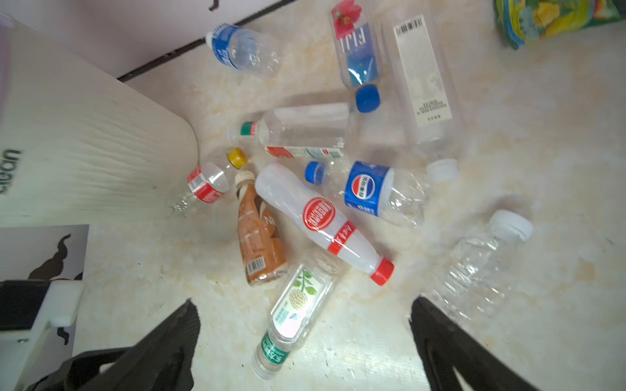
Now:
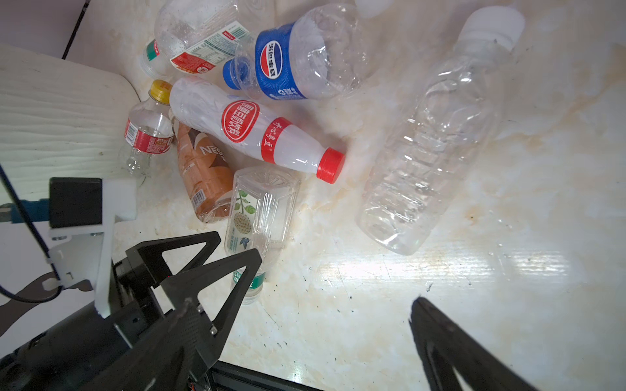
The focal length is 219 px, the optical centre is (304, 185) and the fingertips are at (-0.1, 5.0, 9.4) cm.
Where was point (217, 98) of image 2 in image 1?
[301, 190]
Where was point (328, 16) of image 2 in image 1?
[415, 180]
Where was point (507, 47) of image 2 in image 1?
[523, 239]
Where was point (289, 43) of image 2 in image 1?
[382, 183]
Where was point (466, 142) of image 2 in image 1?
[488, 286]
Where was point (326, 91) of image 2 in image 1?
[396, 219]
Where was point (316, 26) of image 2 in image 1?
[407, 183]
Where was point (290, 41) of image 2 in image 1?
[383, 183]
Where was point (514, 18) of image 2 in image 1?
[527, 225]
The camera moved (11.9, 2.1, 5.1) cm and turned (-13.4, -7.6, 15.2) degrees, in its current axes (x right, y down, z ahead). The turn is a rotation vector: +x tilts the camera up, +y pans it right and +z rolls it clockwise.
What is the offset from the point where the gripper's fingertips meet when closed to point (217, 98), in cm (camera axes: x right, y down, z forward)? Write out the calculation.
Match in image 1: (301, 190)
Lens distortion: small
Without the rotation = (301, 190) rotated by (13.4, 7.6, -15.2) degrees = (325, 135)
Shift in x = 325 - 217 = 108 px
Pixels from centre = 325 - 304 = 21 px
Depth = (focal length × move right - pixels from centre × move ahead) / shift = (219 × 11.9 - 21 × 5.1) / 108 = (2606.1 - 107.1) / 108 = 2499 / 108 = 23.1 cm
Right of the camera ≈ -9.1 cm
Down from the camera ≈ -8.6 cm
From the fingertips = (right, down, depth) - fingertips = (-9.1, -8.6, 23.1) - (-0.1, 5.0, 9.4) = (-9.0, -13.6, 13.7) cm
Between the fingers? no
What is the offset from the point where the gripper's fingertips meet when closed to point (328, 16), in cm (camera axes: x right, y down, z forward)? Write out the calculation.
Match in image 1: (415, 180)
Lens distortion: small
Without the rotation = (415, 180) rotated by (13.4, 7.6, -15.2) degrees = (448, 88)
Shift in x = 448 - 328 = 120 px
Pixels from centre = 448 - 304 = 144 px
Depth = (focal length × move right - pixels from centre × move ahead) / shift = (219 × 11.9 - 144 × 5.1) / 120 = (2606.1 - 734.4) / 120 = 1871.7 / 120 = 15.6 cm
Right of the camera ≈ 1.7 cm
Down from the camera ≈ -11.2 cm
From the fingertips = (right, down, depth) - fingertips = (1.7, -11.2, 15.6) - (-0.1, 5.0, 9.4) = (1.8, -16.2, 6.2) cm
Between the fingers? no
